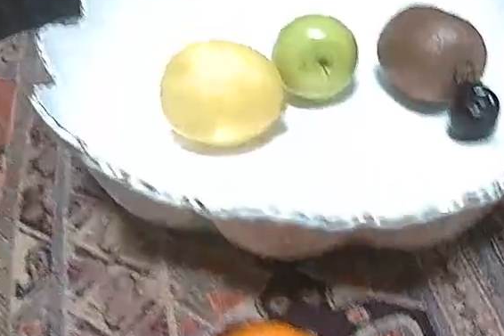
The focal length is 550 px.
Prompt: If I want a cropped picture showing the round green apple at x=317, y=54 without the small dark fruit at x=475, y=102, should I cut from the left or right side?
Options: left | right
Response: right

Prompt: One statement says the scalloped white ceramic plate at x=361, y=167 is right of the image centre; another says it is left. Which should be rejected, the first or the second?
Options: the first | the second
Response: the second

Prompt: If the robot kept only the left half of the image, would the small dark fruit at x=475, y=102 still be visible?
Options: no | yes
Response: no

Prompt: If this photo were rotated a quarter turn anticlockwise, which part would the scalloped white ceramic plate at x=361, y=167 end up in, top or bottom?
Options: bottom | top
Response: top

